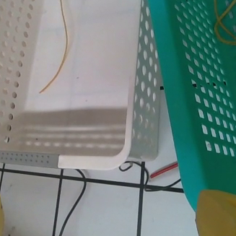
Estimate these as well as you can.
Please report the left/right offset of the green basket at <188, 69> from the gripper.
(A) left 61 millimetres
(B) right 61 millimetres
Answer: B
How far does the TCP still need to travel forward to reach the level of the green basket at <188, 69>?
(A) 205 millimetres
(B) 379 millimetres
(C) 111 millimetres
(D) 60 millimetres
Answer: C
